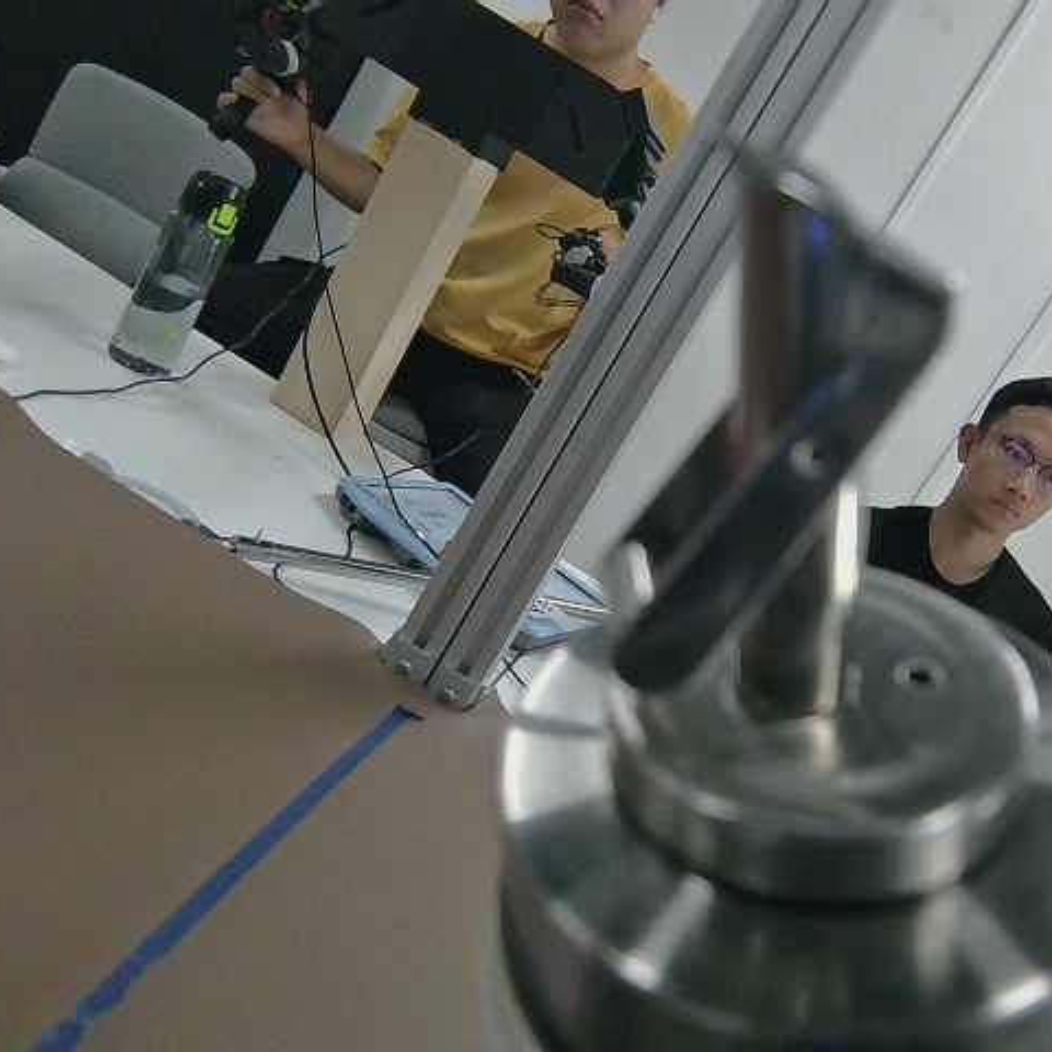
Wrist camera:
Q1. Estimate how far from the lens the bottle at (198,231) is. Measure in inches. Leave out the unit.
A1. 43.5

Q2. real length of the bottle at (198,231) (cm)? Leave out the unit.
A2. 23.6

